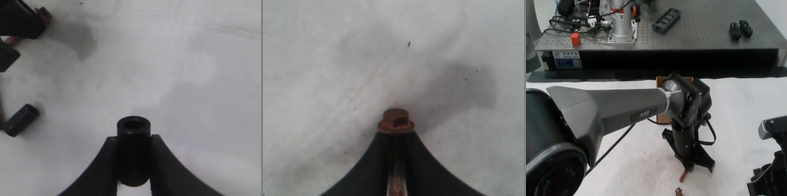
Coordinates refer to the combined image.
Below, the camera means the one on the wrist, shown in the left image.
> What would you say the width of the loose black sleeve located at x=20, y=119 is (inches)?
The loose black sleeve located at x=20, y=119: about 0.7 in.
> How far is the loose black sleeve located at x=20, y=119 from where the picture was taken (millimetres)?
211 mm, roughly.
